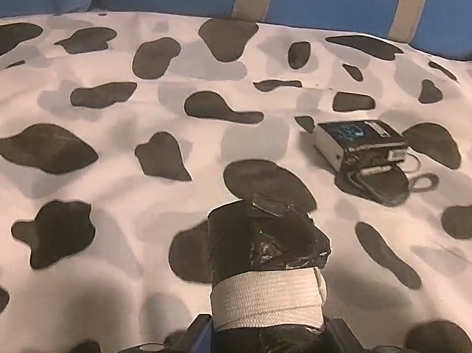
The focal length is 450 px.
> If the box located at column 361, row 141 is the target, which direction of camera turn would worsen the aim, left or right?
left
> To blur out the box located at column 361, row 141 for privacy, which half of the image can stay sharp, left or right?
left
